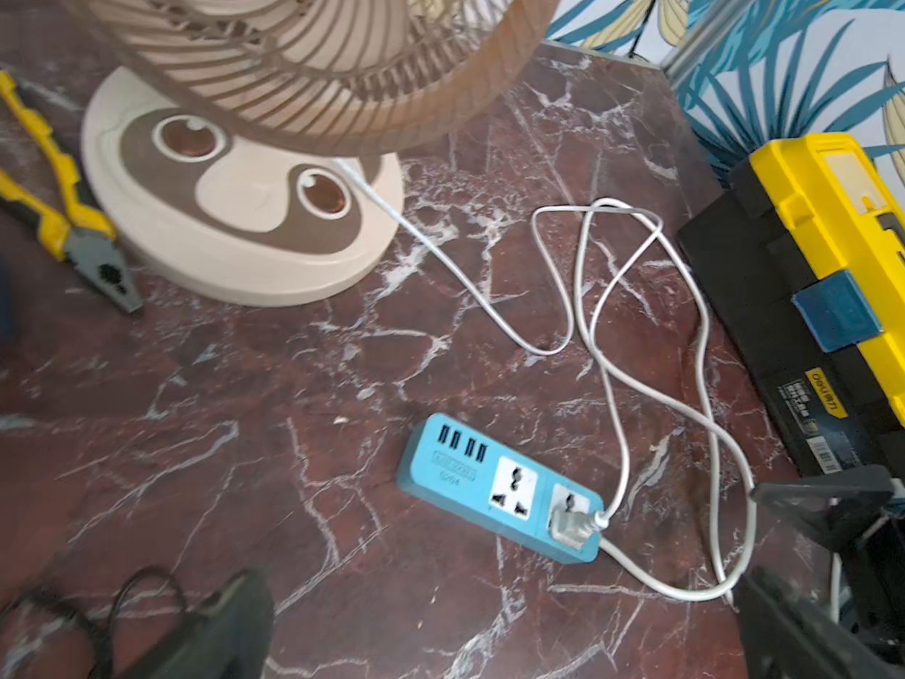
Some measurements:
In this photo, is the gripper on the right or the left side of the light-blue power strip?
Right.
Which way, left or right, should the light-blue power strip be dragged across the image to reach the beige desk fan?
Left.
Tell me if the light-blue power strip is up or down from the beige desk fan in this photo.
Down.
hey, quick one: if someone slid the light-blue power strip over to the beige desk fan, would it be getting closer to the camera or farther from it?
Closer.
